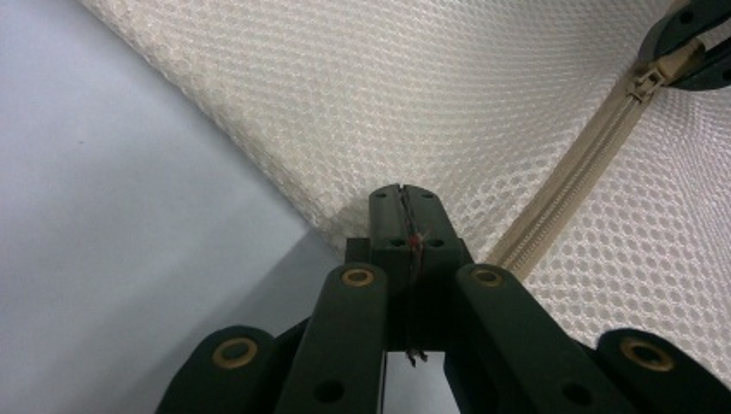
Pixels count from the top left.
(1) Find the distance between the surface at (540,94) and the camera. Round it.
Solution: 14 centimeters
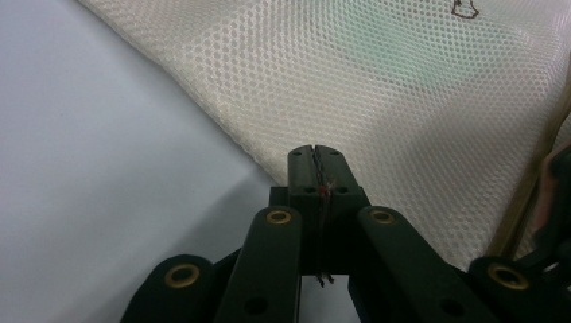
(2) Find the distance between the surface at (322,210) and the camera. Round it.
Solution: 7 centimeters
